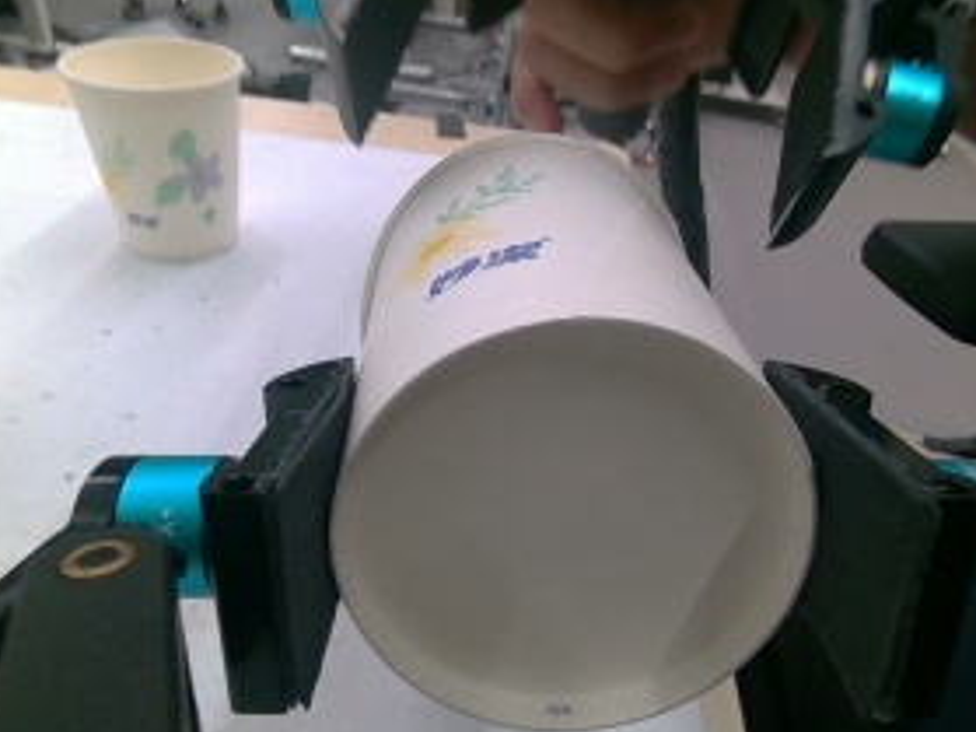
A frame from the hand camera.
* **sensor-to-paper cup at (120, 89) distance:** 0.294 metres
* **approx. length of the paper cup at (120, 89):** 0.097 metres
